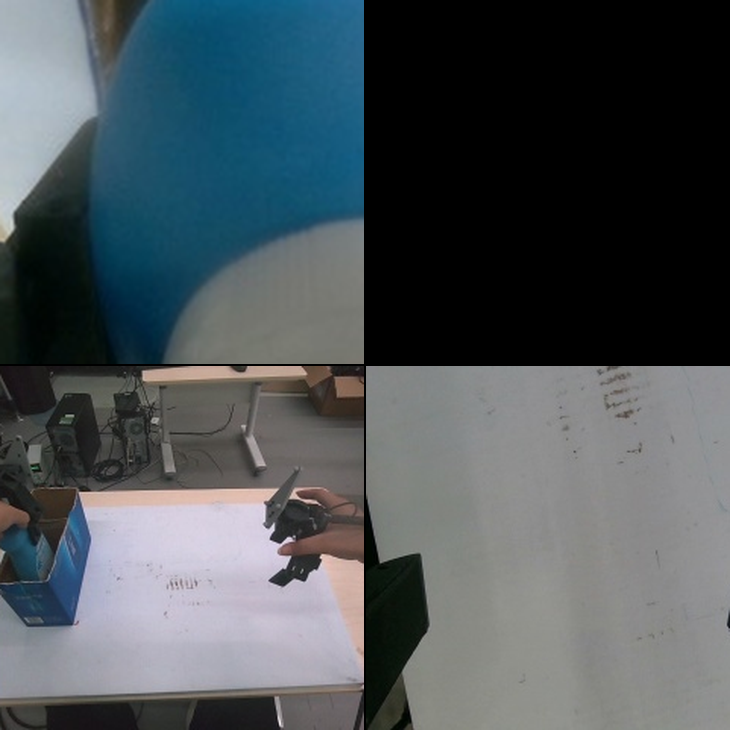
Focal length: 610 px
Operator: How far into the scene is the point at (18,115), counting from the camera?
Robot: about 332 mm
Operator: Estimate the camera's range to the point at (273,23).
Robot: about 67 mm
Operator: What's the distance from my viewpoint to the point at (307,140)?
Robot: about 65 mm
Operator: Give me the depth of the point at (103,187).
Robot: about 80 mm
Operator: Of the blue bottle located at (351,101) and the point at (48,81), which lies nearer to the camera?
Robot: the blue bottle located at (351,101)
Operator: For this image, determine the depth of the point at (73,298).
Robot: about 84 mm
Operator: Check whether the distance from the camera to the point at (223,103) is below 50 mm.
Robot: no
